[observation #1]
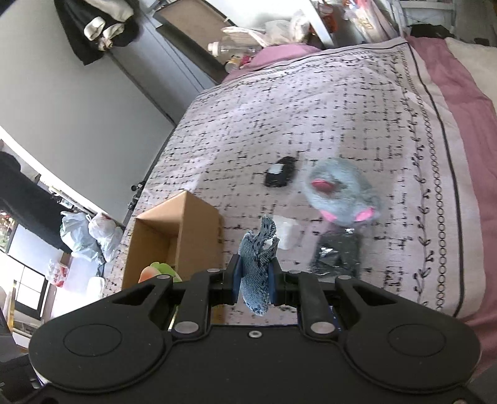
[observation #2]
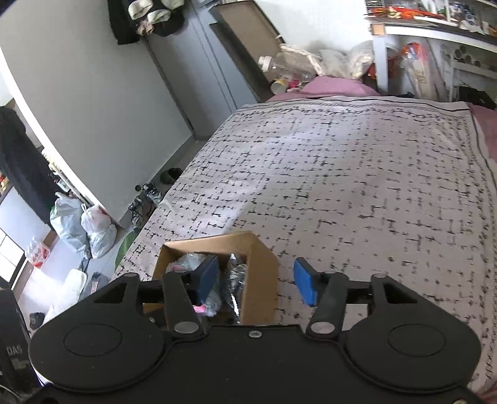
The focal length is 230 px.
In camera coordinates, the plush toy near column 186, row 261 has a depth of 31.5 centimeters.
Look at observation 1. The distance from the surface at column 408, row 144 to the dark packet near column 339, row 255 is 21.3 centimeters.
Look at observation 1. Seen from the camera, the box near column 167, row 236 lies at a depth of 45.3 centimeters.
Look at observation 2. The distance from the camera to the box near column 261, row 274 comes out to 25.9 centimeters.
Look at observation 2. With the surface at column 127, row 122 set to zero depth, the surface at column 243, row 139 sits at -64.7 centimeters.
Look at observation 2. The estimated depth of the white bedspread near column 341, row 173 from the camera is 40.3 centimeters.
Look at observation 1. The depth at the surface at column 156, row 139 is 165.0 centimeters.
